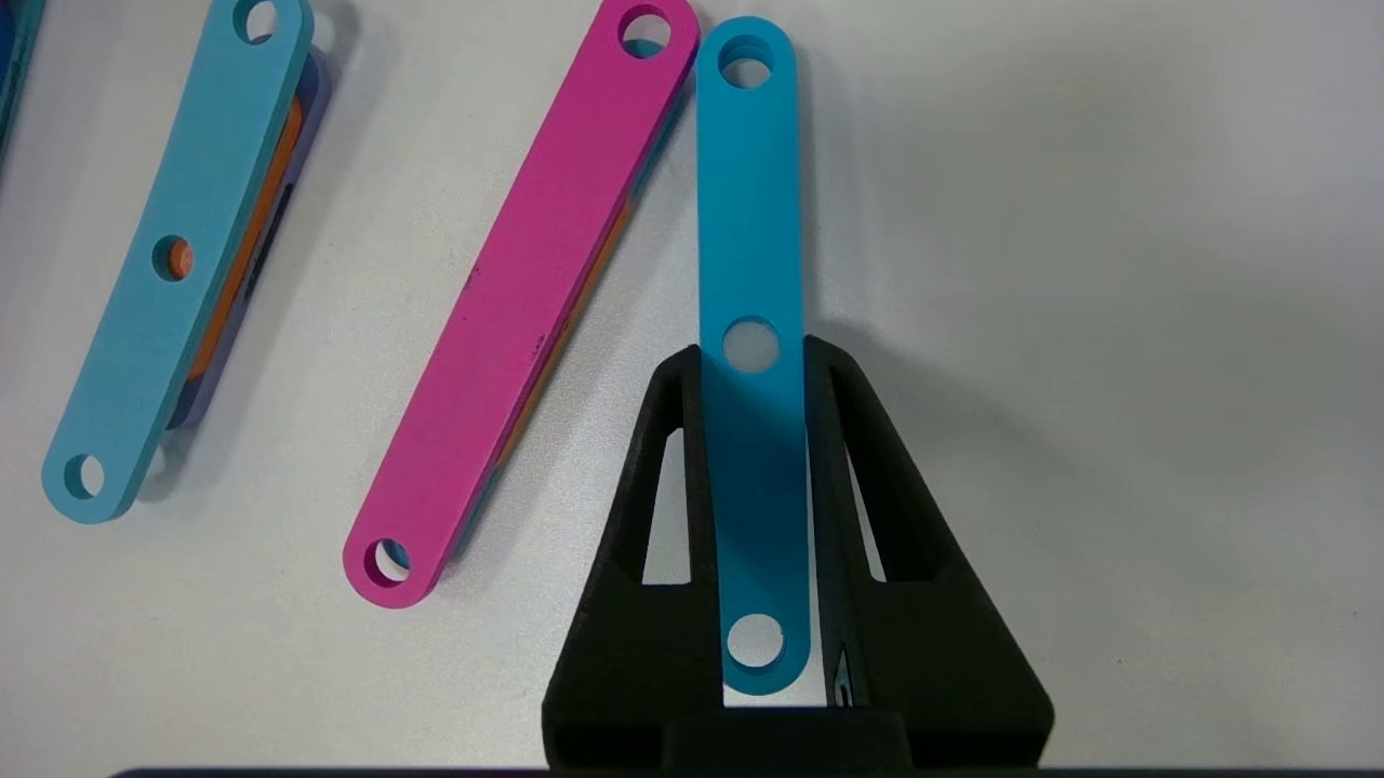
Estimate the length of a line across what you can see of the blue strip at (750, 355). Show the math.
Actual span ≈ 1.7 cm
Edge pixels: (703, 357), (801, 354)
Apparent span = √((801 − 703)² + (357 − 354)²) = 98 px
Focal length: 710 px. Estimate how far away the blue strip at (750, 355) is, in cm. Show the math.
Distance from the camera = focal length × actual span / apparent span = 710 × 1.7 / 98 = 12.3 cm
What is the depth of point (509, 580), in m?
0.145
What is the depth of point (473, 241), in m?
0.144
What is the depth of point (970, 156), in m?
0.130
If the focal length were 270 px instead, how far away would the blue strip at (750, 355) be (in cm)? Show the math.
Distance from the camera = focal length × actual span / apparent span = 270 × 1.7 / 98 = 4.7 cm
